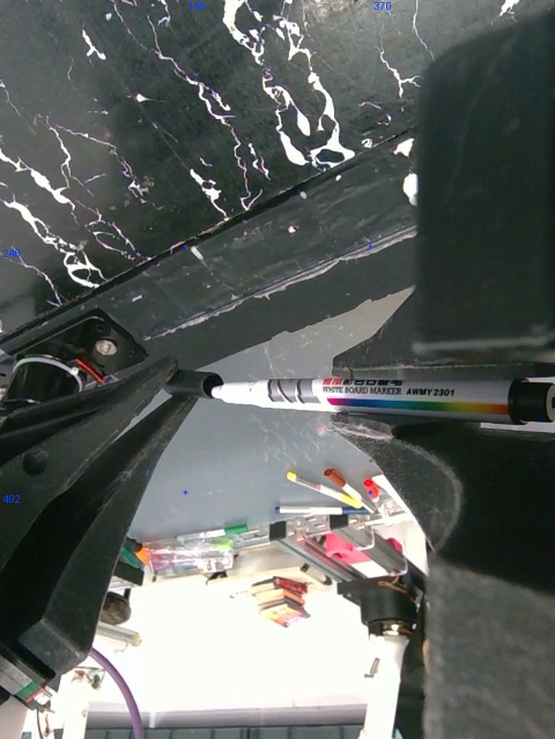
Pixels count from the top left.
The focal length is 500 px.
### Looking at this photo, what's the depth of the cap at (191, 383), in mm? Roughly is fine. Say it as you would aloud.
Two hundred sixteen millimetres

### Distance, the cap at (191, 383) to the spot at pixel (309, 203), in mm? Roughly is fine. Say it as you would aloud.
One hundred ninety-five millimetres

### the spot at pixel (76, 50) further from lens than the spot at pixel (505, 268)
Yep

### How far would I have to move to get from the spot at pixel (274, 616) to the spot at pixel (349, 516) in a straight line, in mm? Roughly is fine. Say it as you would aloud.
One thousand five hundred seventy-seven millimetres

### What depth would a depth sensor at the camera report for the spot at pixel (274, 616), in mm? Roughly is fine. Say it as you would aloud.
Two thousand one hundred five millimetres

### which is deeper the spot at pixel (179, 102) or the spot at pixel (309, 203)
The spot at pixel (309, 203)

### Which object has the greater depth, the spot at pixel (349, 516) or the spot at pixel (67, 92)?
The spot at pixel (349, 516)

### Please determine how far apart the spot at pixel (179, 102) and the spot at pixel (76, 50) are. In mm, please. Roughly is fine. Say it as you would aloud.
Sixty-one millimetres

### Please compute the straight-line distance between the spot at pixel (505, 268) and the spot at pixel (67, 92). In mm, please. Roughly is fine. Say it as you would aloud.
Three hundred forty-one millimetres

